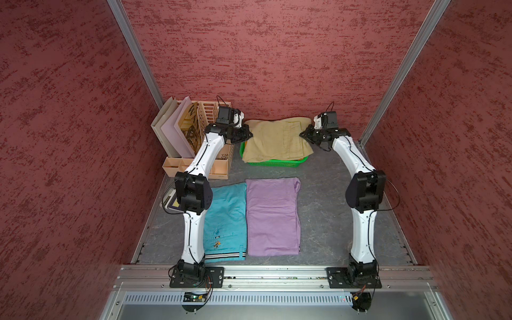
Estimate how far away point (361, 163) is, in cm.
61.6
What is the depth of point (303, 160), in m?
1.019
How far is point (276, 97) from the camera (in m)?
1.027
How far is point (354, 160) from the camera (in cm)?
63.4
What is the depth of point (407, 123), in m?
0.899
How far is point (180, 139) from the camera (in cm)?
92.0
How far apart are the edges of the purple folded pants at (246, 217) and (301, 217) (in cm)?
25.4
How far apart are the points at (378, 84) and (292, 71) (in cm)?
44.7
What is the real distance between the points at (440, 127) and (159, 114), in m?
1.183
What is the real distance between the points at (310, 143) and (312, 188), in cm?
26.0
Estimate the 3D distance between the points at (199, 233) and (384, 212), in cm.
87.4
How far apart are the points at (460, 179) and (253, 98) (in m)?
0.894
